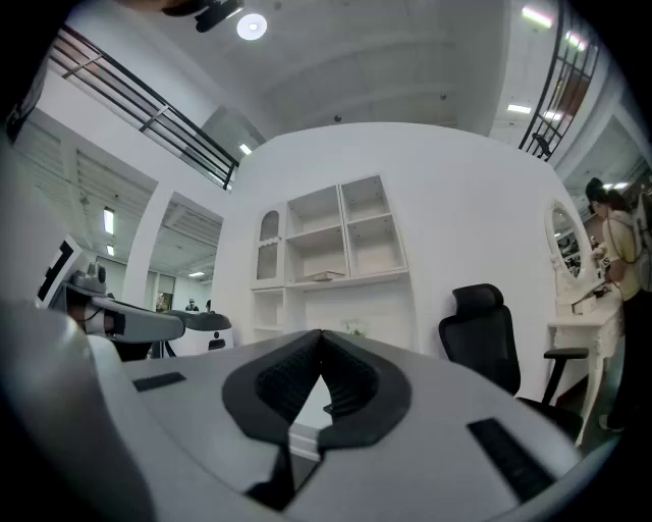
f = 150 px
farther from camera (the surface at (367, 247) vs the surface at (276, 139)) = surface at (276, 139)
lens-to-surface at (200, 326) distance (metres) = 0.9
real distance the surface at (367, 247) to the surface at (272, 117) (metres) = 5.1
